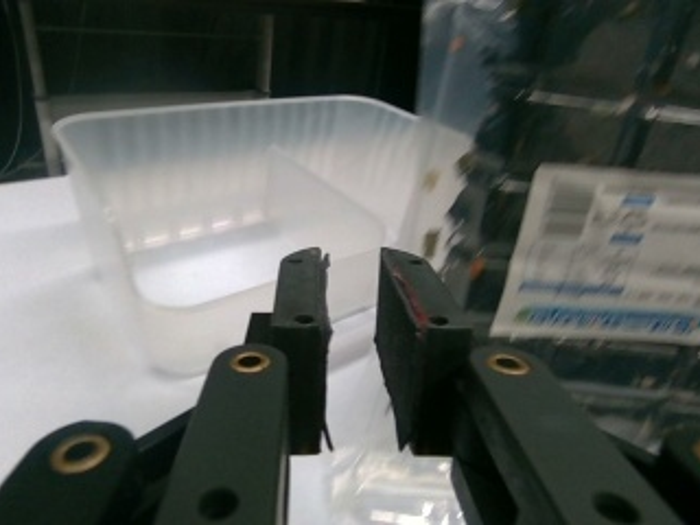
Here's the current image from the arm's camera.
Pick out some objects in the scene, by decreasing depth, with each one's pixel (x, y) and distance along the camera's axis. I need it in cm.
- clear plastic container: [189, 215]; 33.7 cm
- clear plastic package: [372, 480]; 20.1 cm

